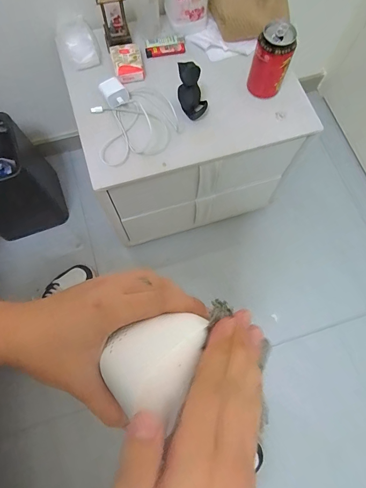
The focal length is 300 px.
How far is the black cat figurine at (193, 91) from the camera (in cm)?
54.1
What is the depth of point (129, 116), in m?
0.55
